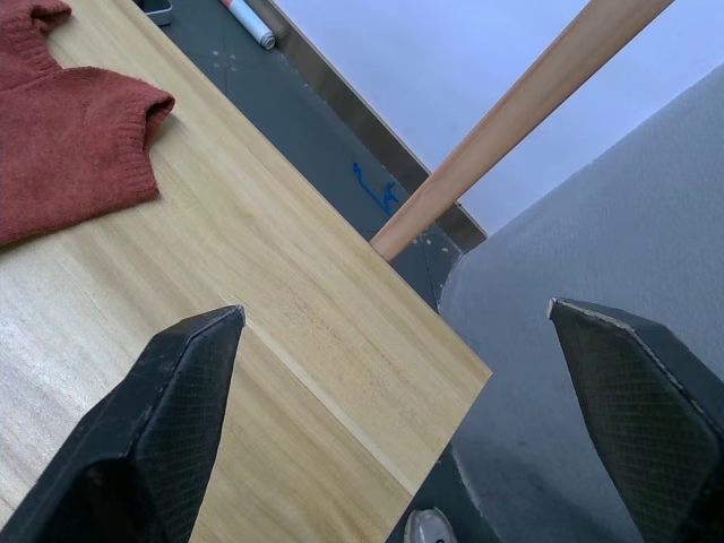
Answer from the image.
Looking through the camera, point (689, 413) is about six centimetres away.
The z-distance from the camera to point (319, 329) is twenty-five centimetres.
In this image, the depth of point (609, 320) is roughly eight centimetres.
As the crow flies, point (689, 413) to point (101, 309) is twenty-two centimetres.
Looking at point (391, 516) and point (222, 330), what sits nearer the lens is point (222, 330).
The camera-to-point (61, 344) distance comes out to eighteen centimetres.
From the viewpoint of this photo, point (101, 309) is twenty centimetres away.
